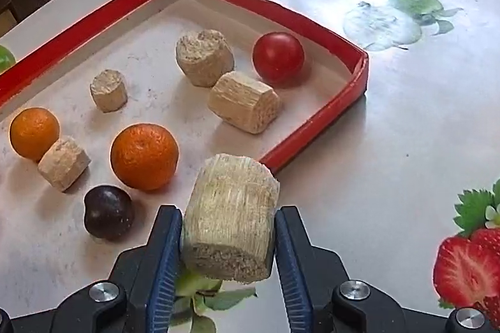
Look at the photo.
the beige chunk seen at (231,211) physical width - 2.7 centimeters
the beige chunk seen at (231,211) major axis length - 3.9 centimeters
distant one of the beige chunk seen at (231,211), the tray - the tray
